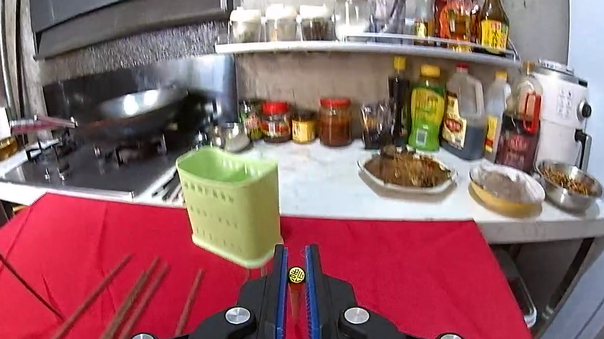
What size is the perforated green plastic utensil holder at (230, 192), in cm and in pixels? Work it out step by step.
Real size ~ 16.7 cm
Edges: (226, 152), (233, 261)
Size in pixels = sqrt((233 - 226)**2 + (261 - 152)**2) = 109 px
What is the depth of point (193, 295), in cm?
37.0
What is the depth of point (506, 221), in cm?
49.5
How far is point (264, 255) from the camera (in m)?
0.44
